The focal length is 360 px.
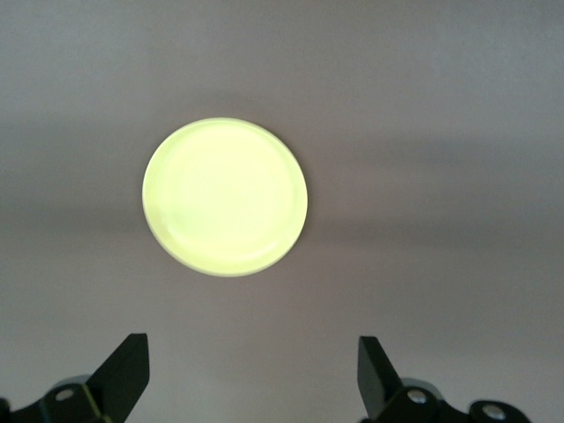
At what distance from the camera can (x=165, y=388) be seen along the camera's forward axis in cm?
51.5

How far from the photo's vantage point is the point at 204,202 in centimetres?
41.3

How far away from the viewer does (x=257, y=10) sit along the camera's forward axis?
0.350 metres

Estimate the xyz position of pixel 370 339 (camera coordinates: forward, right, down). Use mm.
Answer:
(141, 35, 51)

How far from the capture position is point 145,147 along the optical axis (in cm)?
39.6

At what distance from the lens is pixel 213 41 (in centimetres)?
35.9

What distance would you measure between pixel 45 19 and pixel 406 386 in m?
0.440

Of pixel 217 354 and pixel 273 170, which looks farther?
pixel 217 354

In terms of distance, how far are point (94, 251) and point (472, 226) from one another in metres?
0.463

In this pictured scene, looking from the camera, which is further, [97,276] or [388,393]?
[97,276]

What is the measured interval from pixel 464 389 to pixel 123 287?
1.647 feet

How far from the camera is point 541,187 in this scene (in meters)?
0.410

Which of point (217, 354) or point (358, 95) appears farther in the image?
point (217, 354)

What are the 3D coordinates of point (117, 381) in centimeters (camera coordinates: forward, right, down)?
(12.0, -5.6, 5.8)

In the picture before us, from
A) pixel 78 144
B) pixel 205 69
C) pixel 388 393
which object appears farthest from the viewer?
pixel 78 144

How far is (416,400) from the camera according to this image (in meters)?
0.101

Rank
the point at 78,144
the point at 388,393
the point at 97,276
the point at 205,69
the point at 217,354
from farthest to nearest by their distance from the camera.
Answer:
the point at 217,354, the point at 97,276, the point at 78,144, the point at 205,69, the point at 388,393

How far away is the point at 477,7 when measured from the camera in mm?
349

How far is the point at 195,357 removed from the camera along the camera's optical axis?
1.623 ft

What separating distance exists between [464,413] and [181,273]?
39.1 centimetres

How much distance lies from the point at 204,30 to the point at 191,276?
11.09 inches

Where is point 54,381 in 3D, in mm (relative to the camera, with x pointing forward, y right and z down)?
(509, -330, 247)

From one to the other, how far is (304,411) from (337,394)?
0.058 meters
